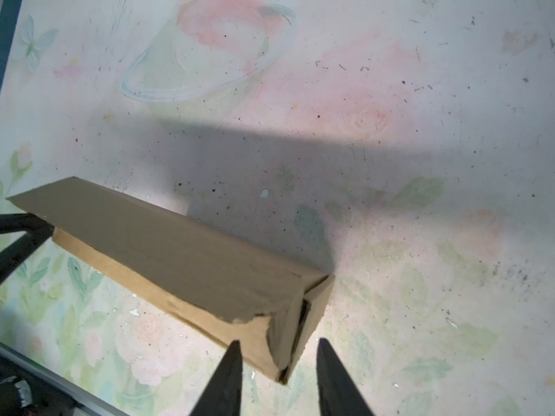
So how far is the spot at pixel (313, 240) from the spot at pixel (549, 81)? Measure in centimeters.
26.8cm.
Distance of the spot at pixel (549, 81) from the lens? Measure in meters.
0.230m.
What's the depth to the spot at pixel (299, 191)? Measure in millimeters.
278mm.
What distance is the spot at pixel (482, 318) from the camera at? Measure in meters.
0.217m.
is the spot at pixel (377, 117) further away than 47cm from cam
No.
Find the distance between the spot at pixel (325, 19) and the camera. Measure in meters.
0.299m.
